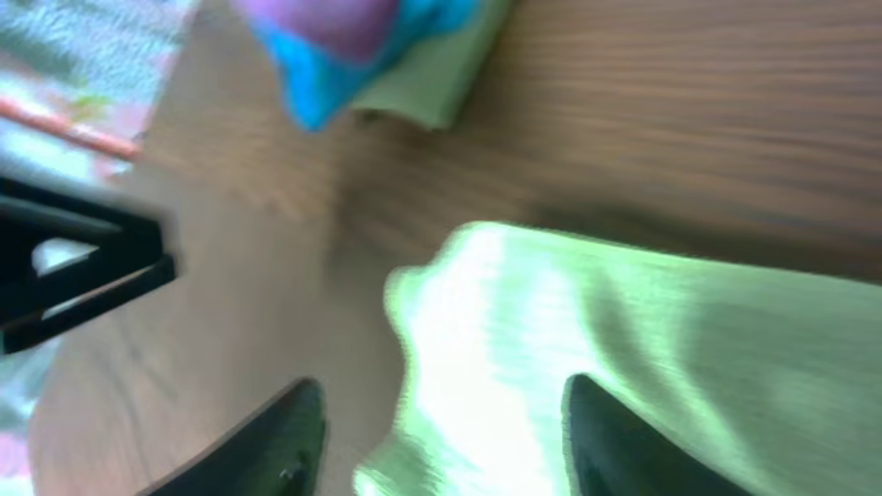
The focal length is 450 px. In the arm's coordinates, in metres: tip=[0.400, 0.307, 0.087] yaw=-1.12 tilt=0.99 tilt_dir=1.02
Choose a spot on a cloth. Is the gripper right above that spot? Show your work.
Cloth: at (323, 81)
Spot straight below the gripper: (557, 410)
Error right in the picture ≈ -0.119 m
Error up in the picture ≈ 0.176 m
Picture right, in the arm's axes = (cos(yaw), sin(yaw)) = (cos(-1.12), sin(-1.12)) = (0.436, -0.900)
Picture up, in the arm's axes = (-sin(yaw), cos(yaw)) = (0.900, 0.436)
Move = error right * picture right + error up * picture up = -0.119 * (0.436, -0.900) + 0.176 * (0.900, 0.436) = (0.107, 0.184) m
Target = tip + move = (0.400, 0.307) + (0.107, 0.184) = (0.507, 0.491) m
Length of the move = sqrt(0.107^2 + 0.184^2) = 0.213 m
Lined up (within 0.02 m)? 0.213 >= 0.02, so no
